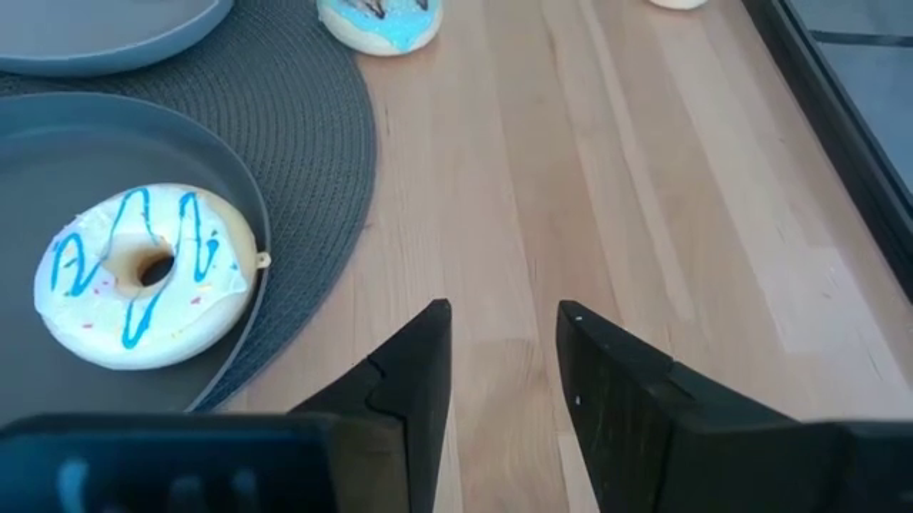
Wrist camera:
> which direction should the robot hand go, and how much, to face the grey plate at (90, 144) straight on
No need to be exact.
left by 21 centimetres; up by 3 centimetres
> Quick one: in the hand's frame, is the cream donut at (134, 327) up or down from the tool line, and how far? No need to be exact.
down by 3 centimetres
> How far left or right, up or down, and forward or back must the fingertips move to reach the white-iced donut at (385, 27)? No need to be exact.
left by 6 centimetres; up by 9 centimetres; forward by 23 centimetres
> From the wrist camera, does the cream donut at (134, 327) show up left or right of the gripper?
left
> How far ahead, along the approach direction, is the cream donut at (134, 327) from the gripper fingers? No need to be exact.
about 6 centimetres
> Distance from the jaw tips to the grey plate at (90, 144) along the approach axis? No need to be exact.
about 15 centimetres
